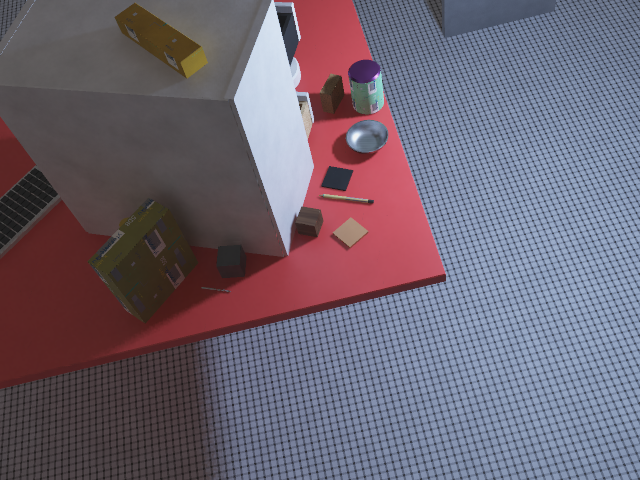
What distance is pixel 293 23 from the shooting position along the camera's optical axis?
1.469 metres

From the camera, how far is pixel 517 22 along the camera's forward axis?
9.354 ft

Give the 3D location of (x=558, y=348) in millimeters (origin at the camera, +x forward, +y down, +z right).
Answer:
(2098, 314, 689)

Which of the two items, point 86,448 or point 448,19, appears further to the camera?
point 448,19

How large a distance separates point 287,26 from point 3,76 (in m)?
0.534

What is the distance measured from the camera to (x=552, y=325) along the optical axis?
213.9cm

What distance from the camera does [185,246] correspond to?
4.839 ft

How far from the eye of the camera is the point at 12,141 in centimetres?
182.8

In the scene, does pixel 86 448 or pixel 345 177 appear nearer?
pixel 345 177

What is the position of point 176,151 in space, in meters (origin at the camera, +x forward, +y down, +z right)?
(1.282, -0.156, -0.253)

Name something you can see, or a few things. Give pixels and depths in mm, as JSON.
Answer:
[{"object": "box", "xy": [332, 93], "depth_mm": 1673}]

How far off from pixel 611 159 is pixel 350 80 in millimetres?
1213

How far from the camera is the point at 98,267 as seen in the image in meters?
1.327

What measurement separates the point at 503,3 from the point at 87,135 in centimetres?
198.0

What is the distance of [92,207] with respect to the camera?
152.4cm

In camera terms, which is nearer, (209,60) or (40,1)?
(209,60)

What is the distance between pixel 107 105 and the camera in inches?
47.79

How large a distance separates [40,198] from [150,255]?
0.458 m
